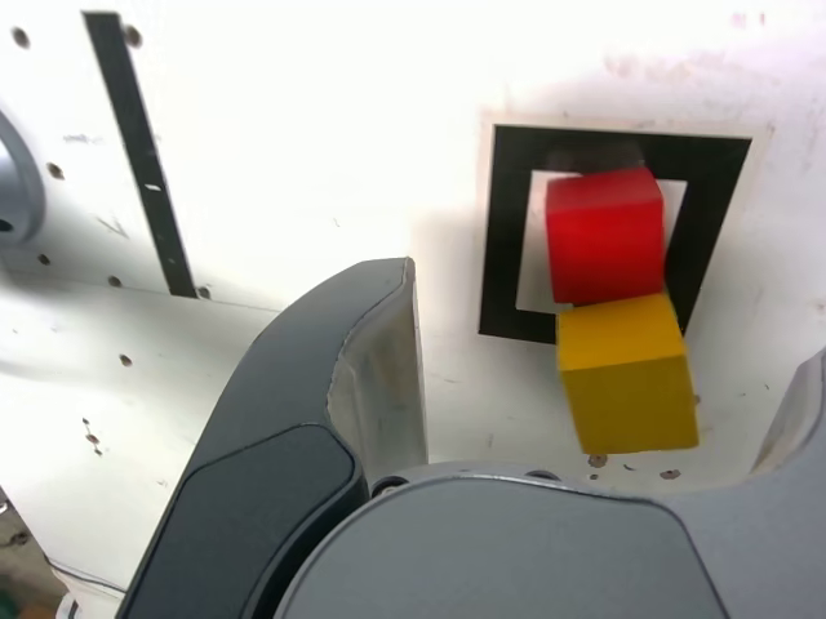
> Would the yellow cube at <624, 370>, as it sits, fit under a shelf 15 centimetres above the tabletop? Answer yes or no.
yes
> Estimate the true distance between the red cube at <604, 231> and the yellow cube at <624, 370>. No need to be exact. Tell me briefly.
Around 5 centimetres, point to point.
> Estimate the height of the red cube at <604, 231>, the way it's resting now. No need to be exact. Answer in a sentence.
It stands 4 centimetres high.
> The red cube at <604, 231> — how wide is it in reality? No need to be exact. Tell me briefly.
About 4 centimetres.
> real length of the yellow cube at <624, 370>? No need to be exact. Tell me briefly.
Around 5 centimetres, longest side.
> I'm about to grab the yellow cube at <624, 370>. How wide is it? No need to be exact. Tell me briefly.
Roughly 4 centimetres.
